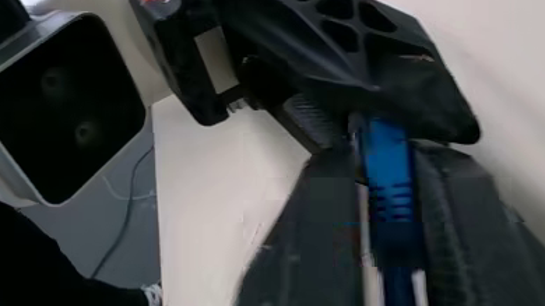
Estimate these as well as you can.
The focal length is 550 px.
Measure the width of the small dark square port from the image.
3.9 centimetres
